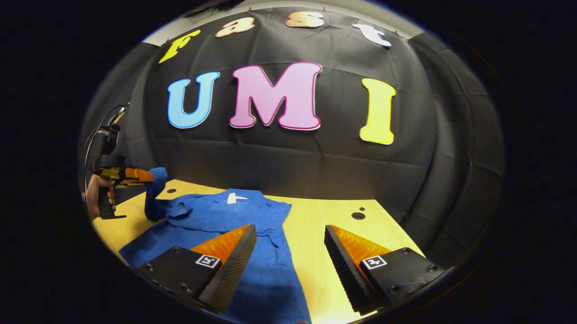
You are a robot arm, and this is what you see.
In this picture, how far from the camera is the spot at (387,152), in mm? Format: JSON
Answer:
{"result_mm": 488}
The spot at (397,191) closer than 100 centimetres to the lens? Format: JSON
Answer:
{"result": true}
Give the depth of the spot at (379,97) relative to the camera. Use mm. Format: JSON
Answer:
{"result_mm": 423}
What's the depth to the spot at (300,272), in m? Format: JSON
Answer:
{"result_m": 0.218}
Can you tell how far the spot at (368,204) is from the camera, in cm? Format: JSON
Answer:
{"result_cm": 52.4}
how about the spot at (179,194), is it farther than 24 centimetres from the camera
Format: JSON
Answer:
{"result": true}
